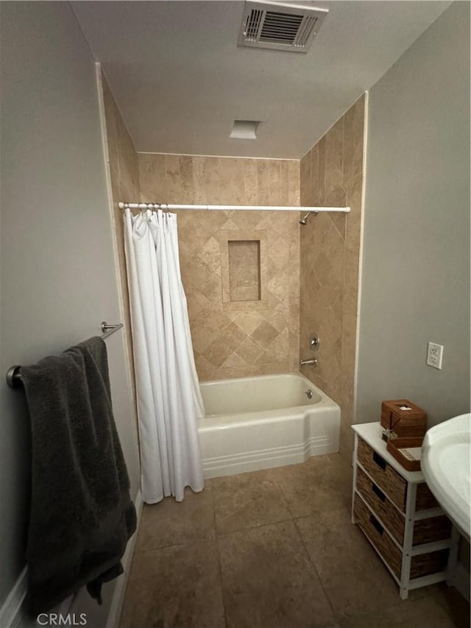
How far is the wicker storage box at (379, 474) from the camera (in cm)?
113.6
